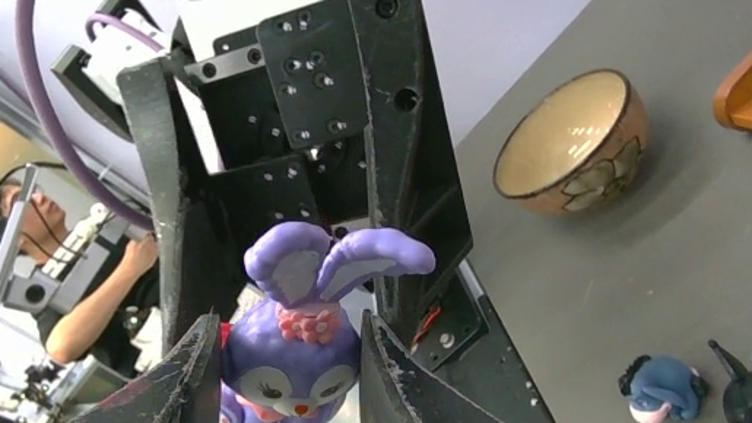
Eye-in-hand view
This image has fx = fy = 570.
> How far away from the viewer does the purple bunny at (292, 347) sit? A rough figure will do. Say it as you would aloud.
Thirteen centimetres
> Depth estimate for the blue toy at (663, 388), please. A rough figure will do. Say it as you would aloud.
Thirty-one centimetres
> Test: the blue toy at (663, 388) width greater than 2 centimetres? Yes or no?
Yes
